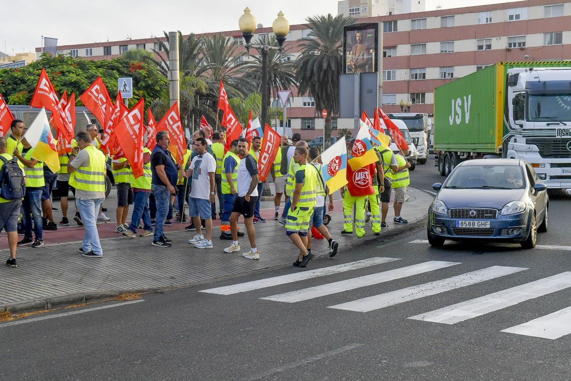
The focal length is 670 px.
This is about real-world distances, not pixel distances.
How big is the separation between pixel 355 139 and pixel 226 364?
299 inches

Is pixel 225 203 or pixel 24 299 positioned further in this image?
pixel 225 203

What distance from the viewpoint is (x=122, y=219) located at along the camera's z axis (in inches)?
469

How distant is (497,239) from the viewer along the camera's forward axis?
1039 cm

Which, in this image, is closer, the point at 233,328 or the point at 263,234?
the point at 233,328

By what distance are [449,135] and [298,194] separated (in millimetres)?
19998

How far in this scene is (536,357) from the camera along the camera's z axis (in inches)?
203

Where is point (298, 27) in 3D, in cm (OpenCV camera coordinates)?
(138, -1800, 7381)

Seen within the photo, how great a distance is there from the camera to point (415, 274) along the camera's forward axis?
8.88 metres

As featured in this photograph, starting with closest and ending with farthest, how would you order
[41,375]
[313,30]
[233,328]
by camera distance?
1. [41,375]
2. [233,328]
3. [313,30]

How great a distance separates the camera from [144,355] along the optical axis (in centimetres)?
534

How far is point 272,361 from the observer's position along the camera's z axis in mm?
5156

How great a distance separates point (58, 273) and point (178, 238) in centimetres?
319

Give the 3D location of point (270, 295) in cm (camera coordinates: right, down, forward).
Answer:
(-17, 122, 772)

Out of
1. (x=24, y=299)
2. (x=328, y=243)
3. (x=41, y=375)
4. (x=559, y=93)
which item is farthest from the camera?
(x=559, y=93)

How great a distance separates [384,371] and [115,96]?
97.3 ft

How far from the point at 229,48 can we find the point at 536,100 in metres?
35.3

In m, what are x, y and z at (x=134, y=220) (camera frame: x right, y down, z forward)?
(-2.57, 0.51, 11.41)

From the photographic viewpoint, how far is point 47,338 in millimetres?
5945

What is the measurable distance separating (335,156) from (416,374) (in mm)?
6654

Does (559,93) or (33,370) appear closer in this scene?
(33,370)

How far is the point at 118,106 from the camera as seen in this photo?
13055mm

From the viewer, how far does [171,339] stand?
581 centimetres
